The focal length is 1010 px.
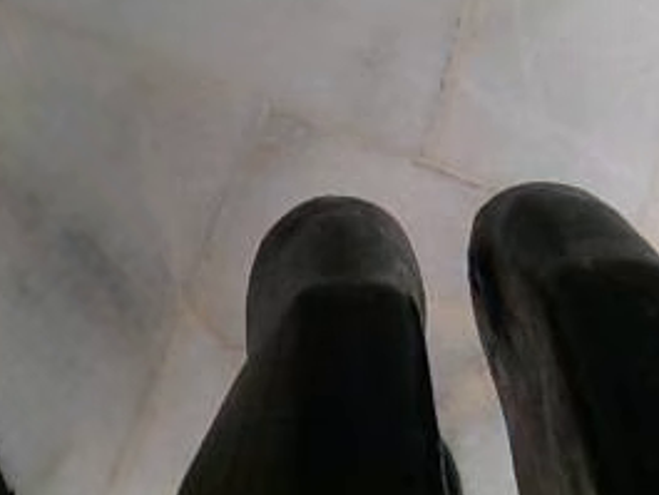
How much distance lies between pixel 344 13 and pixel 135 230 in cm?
19.9

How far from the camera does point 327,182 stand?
65.5 cm

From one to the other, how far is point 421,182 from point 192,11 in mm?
191

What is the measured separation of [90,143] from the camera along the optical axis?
2.184 feet

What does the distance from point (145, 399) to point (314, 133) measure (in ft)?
0.671

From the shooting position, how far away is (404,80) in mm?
655

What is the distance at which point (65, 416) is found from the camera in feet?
2.165

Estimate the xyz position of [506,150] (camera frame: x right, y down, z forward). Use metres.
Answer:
(0.115, -0.063, 0.650)

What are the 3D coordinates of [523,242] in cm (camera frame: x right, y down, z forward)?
(1.6, 0.0, 8.4)

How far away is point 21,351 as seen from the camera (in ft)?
2.176

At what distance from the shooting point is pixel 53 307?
66.3 cm

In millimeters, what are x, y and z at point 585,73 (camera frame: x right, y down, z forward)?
(167, -113, 648)

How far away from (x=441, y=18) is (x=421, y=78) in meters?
0.042

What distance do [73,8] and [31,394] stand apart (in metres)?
0.258

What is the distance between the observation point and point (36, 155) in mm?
668

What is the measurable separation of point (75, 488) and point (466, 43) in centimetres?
38.4

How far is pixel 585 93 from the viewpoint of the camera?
0.648 meters

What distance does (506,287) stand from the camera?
0.084 meters
